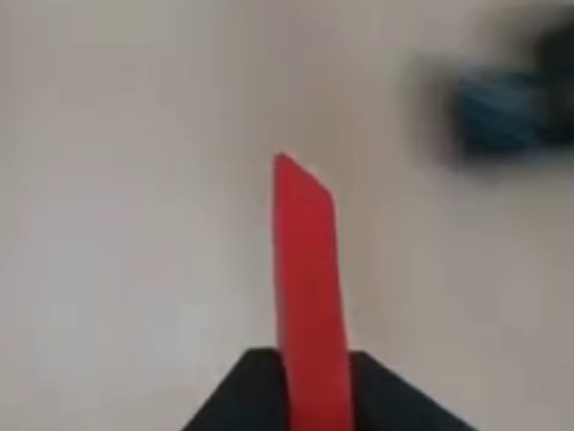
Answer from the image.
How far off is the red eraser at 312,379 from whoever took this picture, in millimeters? 91 millimeters.
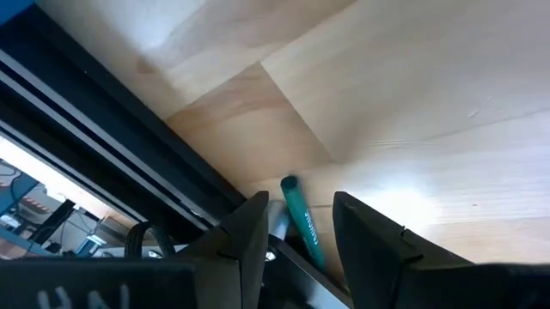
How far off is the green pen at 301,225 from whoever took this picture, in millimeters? 128 millimeters.
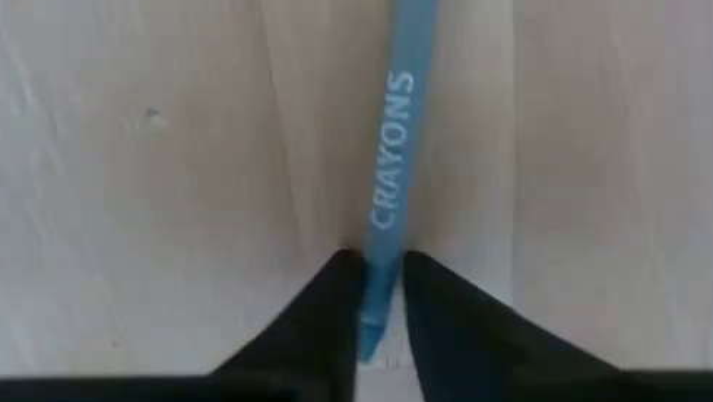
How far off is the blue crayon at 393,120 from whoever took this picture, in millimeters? 92 millimeters.
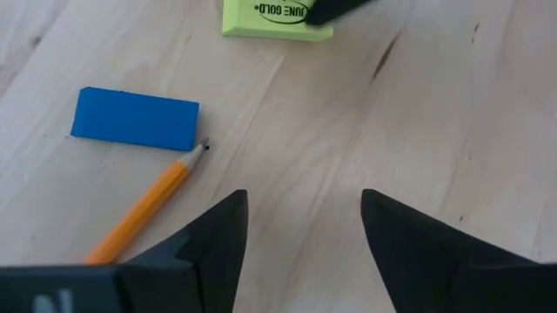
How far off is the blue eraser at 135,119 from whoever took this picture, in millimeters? 114 millimeters.
